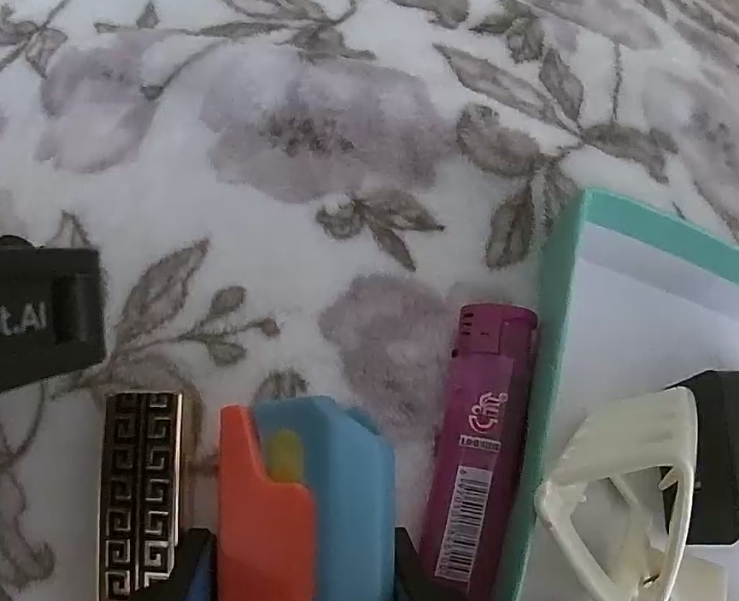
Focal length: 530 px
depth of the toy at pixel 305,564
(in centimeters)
Roughly 8.8 centimeters.
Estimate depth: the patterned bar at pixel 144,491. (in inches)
Roughly 4.1 inches.
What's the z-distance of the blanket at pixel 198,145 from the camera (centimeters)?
Roughly 16.0 centimeters.
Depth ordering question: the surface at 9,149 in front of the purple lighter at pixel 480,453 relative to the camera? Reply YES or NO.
NO.
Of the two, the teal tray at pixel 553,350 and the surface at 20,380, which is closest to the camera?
The surface at 20,380.
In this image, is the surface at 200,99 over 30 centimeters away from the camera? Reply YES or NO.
NO.
